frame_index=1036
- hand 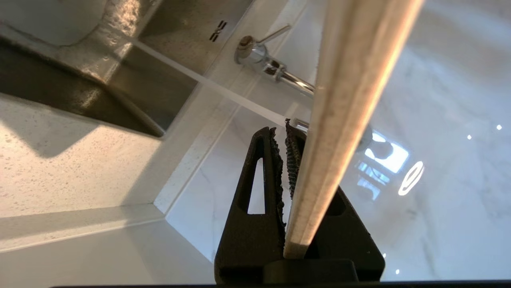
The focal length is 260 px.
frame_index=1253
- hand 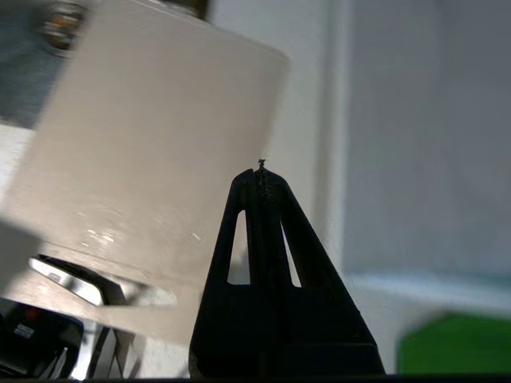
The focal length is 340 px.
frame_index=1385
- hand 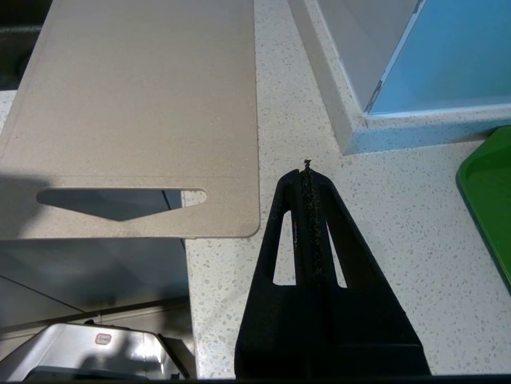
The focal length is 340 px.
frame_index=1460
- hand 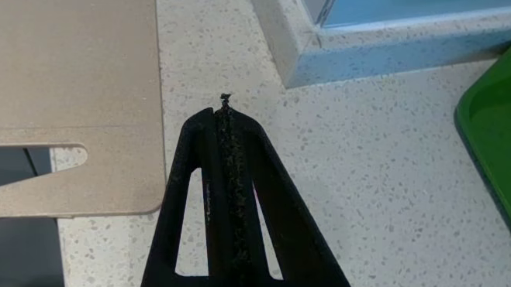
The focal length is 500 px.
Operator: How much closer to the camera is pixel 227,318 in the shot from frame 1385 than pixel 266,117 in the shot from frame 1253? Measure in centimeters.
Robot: 15.7cm
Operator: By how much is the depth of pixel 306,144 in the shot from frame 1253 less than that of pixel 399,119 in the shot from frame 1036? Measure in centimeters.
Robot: 12.3cm
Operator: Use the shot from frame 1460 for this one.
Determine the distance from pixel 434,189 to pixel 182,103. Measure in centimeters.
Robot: 18.1cm
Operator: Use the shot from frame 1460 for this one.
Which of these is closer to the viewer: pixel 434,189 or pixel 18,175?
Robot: Pixel 18,175
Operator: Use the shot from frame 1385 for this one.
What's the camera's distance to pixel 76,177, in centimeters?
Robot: 33.4cm
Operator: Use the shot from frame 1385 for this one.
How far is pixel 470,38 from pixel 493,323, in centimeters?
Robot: 24.4cm
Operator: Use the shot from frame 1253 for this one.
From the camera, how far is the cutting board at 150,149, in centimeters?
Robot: 39.0cm
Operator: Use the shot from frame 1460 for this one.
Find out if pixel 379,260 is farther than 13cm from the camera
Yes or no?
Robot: Yes
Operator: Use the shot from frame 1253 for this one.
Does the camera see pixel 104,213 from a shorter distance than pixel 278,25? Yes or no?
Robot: Yes
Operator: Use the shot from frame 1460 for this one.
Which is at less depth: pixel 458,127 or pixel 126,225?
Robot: Pixel 126,225
